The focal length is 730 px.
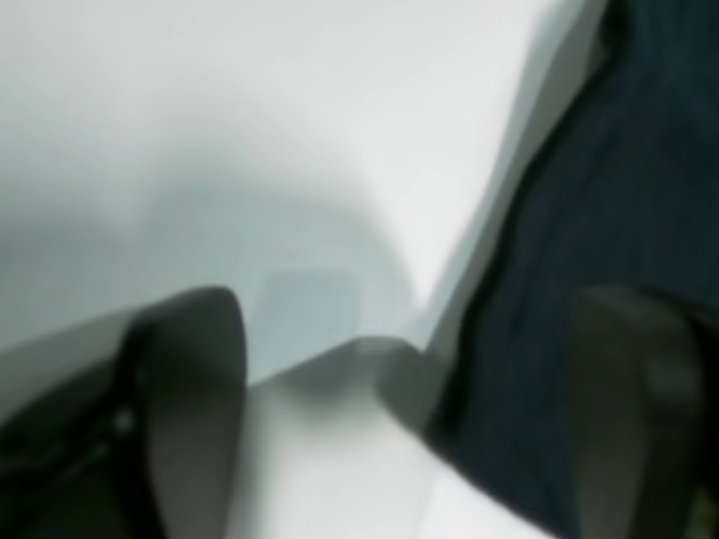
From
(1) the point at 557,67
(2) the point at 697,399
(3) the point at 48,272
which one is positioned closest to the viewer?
(2) the point at 697,399

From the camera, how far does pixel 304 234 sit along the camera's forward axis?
0.13 meters

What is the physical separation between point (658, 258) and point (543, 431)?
0.05 m

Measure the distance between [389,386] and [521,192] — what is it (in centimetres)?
5.3

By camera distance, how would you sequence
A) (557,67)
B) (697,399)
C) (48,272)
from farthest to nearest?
(557,67), (48,272), (697,399)

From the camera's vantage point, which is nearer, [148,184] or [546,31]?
[148,184]

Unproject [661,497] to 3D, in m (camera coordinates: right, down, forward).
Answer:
(0.034, 0.025, 0.076)

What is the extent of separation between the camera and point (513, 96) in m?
0.16

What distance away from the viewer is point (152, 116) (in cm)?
12.6

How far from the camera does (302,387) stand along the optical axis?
0.12 meters

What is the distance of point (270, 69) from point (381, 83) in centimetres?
2.2

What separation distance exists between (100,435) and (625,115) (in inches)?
5.58

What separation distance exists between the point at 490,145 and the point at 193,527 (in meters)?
0.10

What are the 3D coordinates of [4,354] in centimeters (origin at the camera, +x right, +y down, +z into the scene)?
(-5.1, 1.3, 10.8)

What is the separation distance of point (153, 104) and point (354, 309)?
0.05 meters

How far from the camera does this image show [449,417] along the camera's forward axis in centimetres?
13.4

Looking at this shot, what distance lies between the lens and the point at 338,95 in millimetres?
142

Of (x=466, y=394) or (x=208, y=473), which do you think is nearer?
(x=208, y=473)

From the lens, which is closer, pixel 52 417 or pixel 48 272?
pixel 52 417

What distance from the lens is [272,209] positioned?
130 millimetres

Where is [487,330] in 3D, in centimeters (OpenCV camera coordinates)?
(2.6, 1.2, 14.2)

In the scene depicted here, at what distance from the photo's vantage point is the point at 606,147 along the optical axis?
0.17 metres

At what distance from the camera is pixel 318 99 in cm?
14.0
